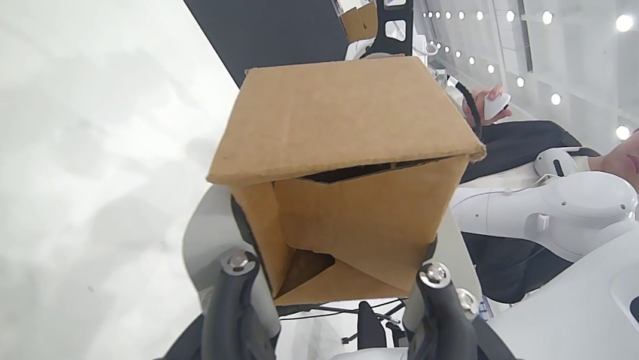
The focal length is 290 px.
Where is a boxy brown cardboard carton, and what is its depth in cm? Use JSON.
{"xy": [342, 163], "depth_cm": 8.3}
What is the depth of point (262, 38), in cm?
101.6
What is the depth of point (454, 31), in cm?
650.5
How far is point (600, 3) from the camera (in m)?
3.580
